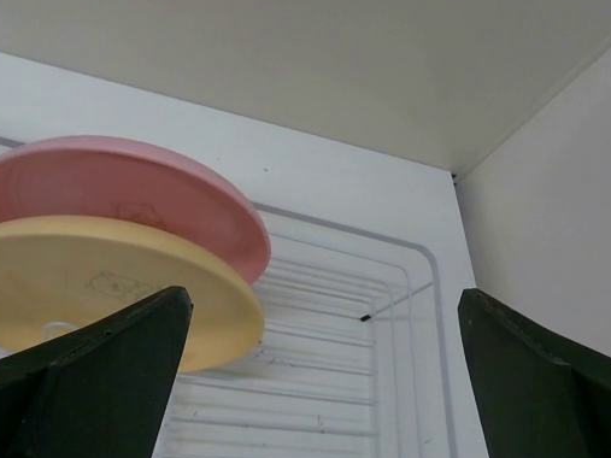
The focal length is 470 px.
What depth does the camera see the point at (606,99) at?
A: 99 centimeters
B: 50 centimeters
B: 50 centimeters
Could you figure out which of the point at (536,94) and the point at (222,446) is farther away?
A: the point at (222,446)
B: the point at (536,94)
B: the point at (536,94)
How far is the point at (551,254) from where the picture was taken?
A: 54 centimeters
B: 27 centimeters
C: 109 centimeters
D: 13 centimeters
A: 54 centimeters
Is the distance from the camera to the point at (307,154) smaller than the distance from the camera to the point at (534,52)?
A: Yes
B: No
B: No
What's the camera's distance to the point at (251,144)?
A: 182 centimeters
B: 57 centimeters
C: 102 centimeters
D: 323 centimeters
B: 57 centimeters
